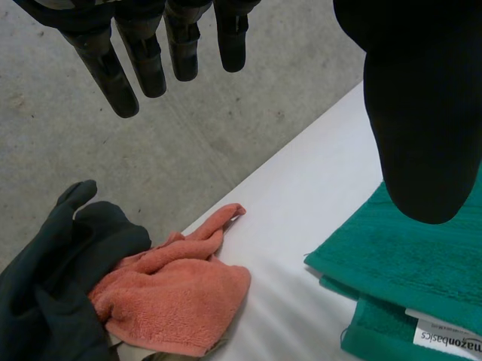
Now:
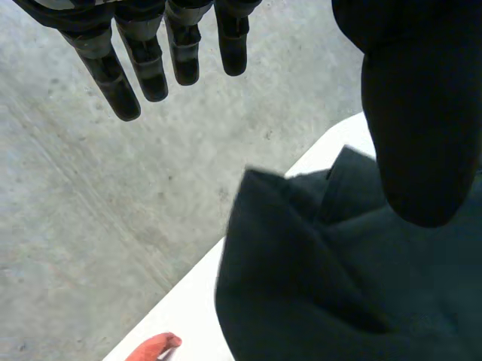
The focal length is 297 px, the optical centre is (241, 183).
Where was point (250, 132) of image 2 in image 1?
[308, 61]
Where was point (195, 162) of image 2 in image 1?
[258, 86]
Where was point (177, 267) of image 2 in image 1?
[240, 171]
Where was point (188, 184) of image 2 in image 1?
[252, 106]
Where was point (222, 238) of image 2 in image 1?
[277, 153]
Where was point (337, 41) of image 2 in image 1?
out of view
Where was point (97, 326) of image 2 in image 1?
[183, 205]
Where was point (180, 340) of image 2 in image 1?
[245, 210]
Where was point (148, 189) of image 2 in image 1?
[220, 108]
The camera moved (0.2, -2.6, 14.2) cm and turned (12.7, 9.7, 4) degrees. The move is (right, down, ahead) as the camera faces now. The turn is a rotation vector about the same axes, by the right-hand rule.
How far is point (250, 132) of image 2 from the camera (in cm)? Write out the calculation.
Match in image 1: (308, 61)
Lens distortion: small
Corrected for the turn = (308, 61) rotated by (-12.7, -9.7, -4) degrees = (248, 132)
Parallax in x = 248 - 250 = -2 px, too small to triangulate
Estimated depth ≈ 72.5 cm
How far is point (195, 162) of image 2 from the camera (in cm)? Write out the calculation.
Match in image 1: (258, 86)
Lens distortion: small
Corrected for the turn = (258, 86) rotated by (-12.7, -9.7, -4) degrees = (203, 156)
Parallax in x = 203 - 195 = 8 px, too small to triangulate
Estimated depth ≈ 63.4 cm
